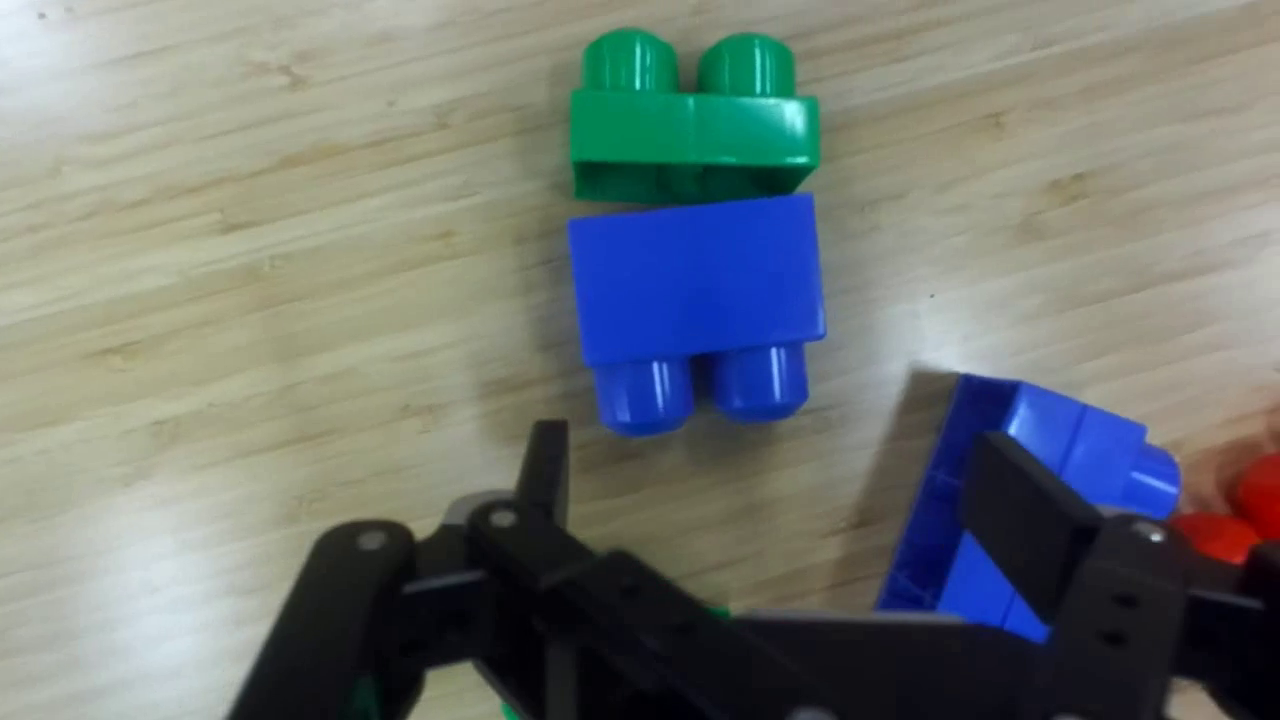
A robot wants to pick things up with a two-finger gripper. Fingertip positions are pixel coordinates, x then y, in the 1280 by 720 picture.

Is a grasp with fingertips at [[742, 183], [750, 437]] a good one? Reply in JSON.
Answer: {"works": false, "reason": "blocked"}

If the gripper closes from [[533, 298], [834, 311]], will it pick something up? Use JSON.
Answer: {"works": true}

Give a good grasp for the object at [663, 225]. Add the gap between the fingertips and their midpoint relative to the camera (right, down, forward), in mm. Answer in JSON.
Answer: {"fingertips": [[541, 335], [836, 303]], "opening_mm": 85, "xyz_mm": [15, -13, 208]}

